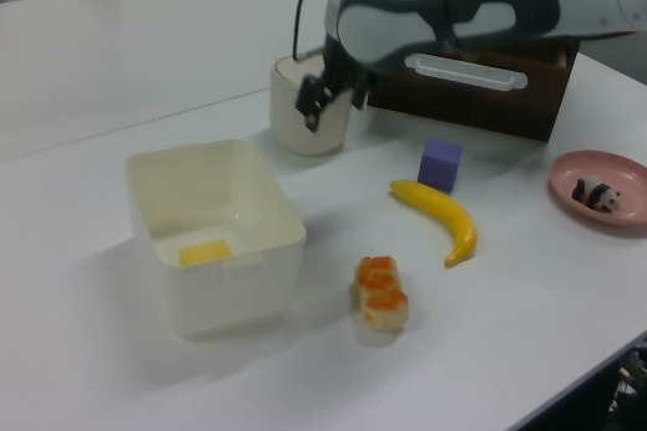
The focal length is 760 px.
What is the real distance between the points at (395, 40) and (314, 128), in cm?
31.5
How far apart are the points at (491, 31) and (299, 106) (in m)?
0.377
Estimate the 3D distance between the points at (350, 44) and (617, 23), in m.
0.274
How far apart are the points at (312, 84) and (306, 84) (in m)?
0.011
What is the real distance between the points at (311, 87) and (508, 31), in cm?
35.1
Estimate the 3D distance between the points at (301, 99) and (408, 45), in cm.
27.8
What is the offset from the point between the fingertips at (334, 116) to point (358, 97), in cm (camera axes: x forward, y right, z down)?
1.0, 3.6, -2.8
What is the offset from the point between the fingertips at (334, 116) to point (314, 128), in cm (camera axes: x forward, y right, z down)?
-3.7, -2.9, 1.9
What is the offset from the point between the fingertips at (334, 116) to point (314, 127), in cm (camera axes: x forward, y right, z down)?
-3.8, -2.9, 1.7
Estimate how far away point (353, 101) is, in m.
1.147
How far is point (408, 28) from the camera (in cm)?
78.3
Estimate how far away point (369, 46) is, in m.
0.816
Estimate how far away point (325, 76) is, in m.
1.032
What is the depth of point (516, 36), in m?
0.723
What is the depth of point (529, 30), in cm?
71.4
